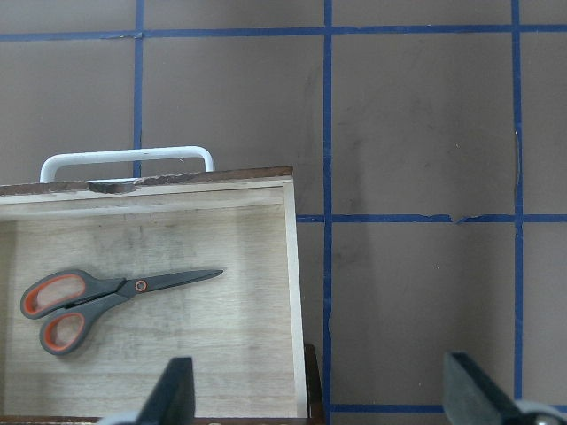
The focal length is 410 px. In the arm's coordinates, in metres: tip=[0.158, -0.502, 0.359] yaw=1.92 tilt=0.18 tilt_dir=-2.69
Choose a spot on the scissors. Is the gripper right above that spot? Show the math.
Scissors: at (75, 297)
Where the gripper would land: (303, 280)
Error right in the picture: about -0.221 m
Error up in the picture: about -0.001 m
Picture right, in the arm's axes = (cos(yaw), sin(yaw)) = (cos(1.92), sin(1.92)) = (-0.342, 0.940)
Picture up, in the arm's axes = (-sin(yaw), cos(yaw)) = (-0.940, -0.342)
Move = error right * picture right + error up * picture up = -0.221 * (-0.342, 0.940) + (-0.001) * (-0.940, -0.342) = (0.077, -0.207) m
New position = tip + move = (0.158, -0.502) + (0.077, -0.207) = (0.235, -0.709) m
Distance to move = sqrt(0.077^2 + (-0.207)^2) = 0.221 m
Lined up (within 0.02 m)? 0.221 >= 0.02, so no
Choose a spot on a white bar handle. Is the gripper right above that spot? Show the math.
White bar handle: at (58, 161)
Where the gripper would land: (303, 280)
Error right in the picture: about -0.232 m
Error up in the picture: about 0.129 m
Picture right, in the arm's axes = (cos(yaw), sin(yaw)) = (cos(1.92), sin(1.92)) = (-0.342, 0.940)
Picture up, in the arm's axes = (-sin(yaw), cos(yaw)) = (-0.940, -0.342)
Move = error right * picture right + error up * picture up = -0.232 * (-0.342, 0.940) + 0.129 * (-0.940, -0.342) = (-0.042, -0.262) m
New position = tip + move = (0.158, -0.502) + (-0.042, -0.262) = (0.116, -0.764) m
Distance to move = sqrt((-0.042)^2 + (-0.262)^2) = 0.265 m
Lined up (within 0.02 m)? 0.265 >= 0.02, so no
